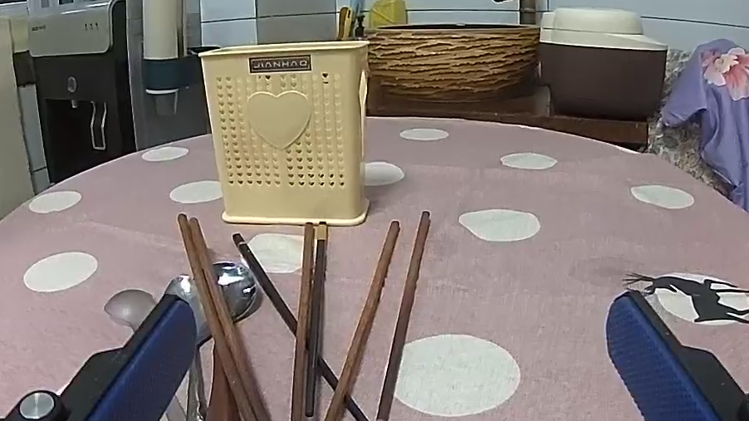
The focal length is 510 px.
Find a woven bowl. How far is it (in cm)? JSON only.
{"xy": [442, 63], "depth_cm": 92.5}
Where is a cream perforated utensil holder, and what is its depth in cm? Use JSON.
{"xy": [285, 105], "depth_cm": 41.2}
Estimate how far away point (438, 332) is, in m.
0.287
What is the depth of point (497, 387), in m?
0.236
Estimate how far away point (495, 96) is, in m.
0.983
